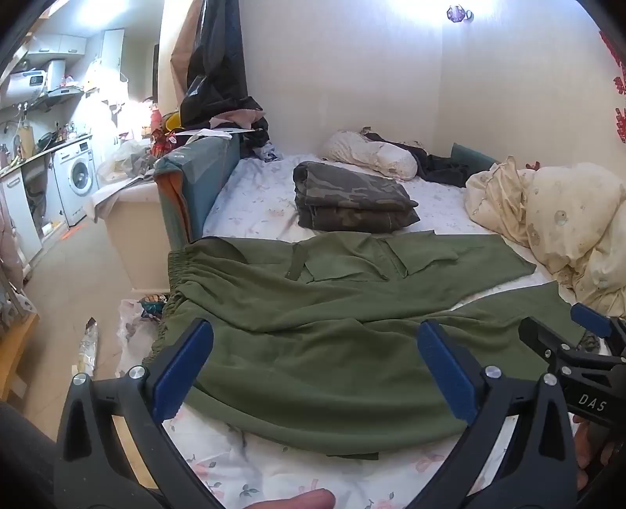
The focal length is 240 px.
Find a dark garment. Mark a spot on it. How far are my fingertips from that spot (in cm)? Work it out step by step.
Where the fingertips would meet: pixel (313, 314), depth ~ 13.1 cm
Dark garment: pixel (335, 198), depth ~ 55.5 cm
Ahead = object depth - fingertip depth = 55.5 - 13.1 = 42.4 cm
Right of the fingertips ~ 5.1 cm
Down from the fingertips ~ -15.9 cm
Total distance = sqrt(ahead**2 + right**2 + down**2) = sqrt(42.4**2 + 5.1**2 + (-15.9)**2) = 45.6 cm
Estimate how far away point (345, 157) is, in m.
1.316
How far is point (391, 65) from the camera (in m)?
1.291
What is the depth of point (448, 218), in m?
0.762
